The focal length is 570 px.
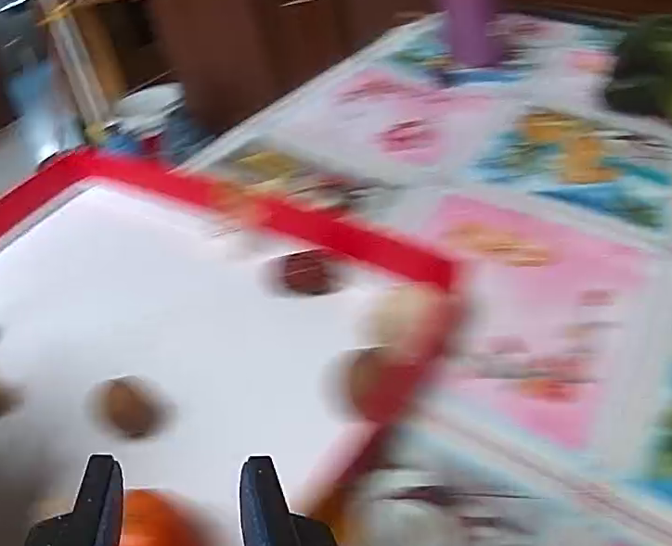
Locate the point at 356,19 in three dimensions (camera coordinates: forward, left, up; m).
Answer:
(1.406, -0.087, 0.659)

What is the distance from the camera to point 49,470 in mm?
182

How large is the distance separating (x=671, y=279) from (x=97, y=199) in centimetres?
32.7

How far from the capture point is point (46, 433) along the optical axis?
0.20m

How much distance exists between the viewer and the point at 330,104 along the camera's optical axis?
0.42 m

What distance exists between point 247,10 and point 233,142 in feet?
3.80

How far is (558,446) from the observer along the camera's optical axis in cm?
18.4

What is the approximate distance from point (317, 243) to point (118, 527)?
182mm

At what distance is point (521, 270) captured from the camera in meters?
0.26

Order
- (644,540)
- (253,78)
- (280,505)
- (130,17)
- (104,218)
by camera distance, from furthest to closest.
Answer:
(130,17), (253,78), (104,218), (644,540), (280,505)

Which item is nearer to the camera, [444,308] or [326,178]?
[444,308]

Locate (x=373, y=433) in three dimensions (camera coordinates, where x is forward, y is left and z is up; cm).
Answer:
(17.4, -1.3, -4.9)

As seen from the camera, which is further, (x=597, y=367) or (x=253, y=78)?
(x=253, y=78)

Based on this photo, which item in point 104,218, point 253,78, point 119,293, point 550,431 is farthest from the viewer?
point 253,78

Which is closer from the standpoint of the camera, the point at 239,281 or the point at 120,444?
the point at 120,444

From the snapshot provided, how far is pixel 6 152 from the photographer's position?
2712 millimetres

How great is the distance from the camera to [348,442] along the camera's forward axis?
19.0 cm

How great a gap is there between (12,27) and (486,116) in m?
4.28

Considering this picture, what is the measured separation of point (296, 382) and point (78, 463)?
8.7 cm

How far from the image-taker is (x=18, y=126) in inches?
120.65

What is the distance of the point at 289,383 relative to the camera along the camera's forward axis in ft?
0.70

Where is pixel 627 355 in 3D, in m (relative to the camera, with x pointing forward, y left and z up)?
(0.212, -0.122, -0.030)

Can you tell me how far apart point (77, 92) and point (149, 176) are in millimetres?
1969
